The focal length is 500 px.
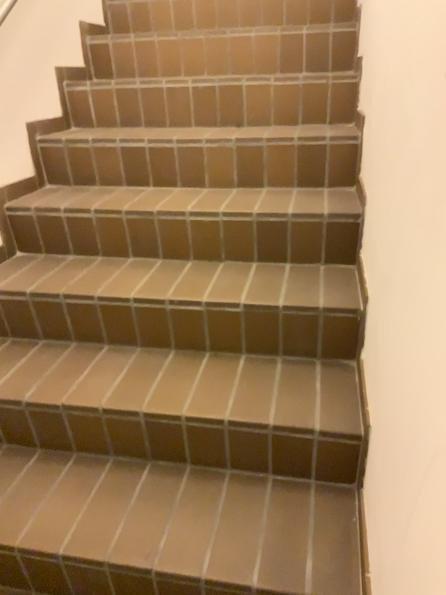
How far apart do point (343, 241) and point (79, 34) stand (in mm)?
1527

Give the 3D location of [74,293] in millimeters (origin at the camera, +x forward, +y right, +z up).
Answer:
(1478, -436, -6)

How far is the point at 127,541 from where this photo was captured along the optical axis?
1098 mm

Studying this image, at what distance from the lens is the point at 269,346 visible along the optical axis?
4.67 feet

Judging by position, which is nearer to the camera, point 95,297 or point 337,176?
point 95,297

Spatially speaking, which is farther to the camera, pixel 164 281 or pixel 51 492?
pixel 164 281

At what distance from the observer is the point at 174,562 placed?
105 cm

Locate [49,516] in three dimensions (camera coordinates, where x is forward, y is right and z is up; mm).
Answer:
(1165, -403, -524)

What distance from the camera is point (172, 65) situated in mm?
2205

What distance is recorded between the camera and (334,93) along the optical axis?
6.22ft

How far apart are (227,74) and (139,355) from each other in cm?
132

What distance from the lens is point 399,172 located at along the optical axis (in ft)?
2.75

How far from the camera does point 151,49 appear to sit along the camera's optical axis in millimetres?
2207

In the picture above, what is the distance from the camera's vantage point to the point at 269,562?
41.1 inches

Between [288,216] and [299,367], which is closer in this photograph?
[299,367]

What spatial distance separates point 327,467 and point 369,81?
1051 mm

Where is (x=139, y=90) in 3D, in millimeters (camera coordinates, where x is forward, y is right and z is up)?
(2018, -333, 808)

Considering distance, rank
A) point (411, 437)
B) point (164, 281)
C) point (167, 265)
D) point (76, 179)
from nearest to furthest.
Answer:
point (411, 437)
point (164, 281)
point (167, 265)
point (76, 179)

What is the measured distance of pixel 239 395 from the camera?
1274mm

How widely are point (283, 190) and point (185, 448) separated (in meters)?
0.91

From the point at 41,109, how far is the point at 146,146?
45 cm

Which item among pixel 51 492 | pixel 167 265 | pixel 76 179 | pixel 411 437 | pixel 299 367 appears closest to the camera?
pixel 411 437

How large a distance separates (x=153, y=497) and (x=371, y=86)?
1.21 m
